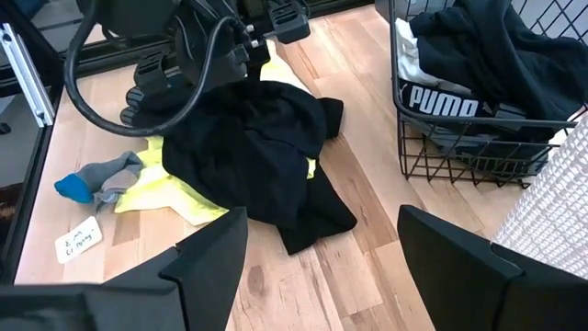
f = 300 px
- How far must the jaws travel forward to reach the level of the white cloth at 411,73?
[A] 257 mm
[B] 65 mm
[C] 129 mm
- A
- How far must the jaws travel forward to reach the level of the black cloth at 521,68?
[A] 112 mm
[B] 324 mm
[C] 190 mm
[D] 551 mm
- C
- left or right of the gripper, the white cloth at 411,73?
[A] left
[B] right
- B
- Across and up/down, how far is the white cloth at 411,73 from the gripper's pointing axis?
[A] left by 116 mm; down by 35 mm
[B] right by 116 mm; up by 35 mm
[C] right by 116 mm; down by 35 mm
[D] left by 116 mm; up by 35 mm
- B
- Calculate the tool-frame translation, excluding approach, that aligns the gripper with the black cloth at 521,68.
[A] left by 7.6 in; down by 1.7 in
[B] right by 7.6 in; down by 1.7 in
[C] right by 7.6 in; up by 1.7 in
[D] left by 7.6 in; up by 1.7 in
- C
